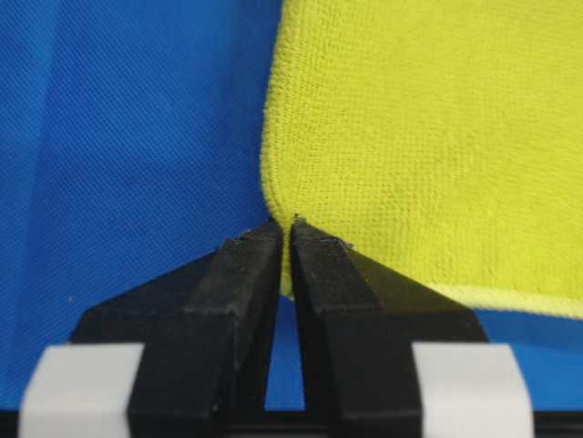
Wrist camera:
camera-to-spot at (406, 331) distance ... 8.1 cm.
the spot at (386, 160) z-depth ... 16.9 cm.
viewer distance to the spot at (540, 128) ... 17.4 cm.
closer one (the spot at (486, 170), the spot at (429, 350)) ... The spot at (429, 350).
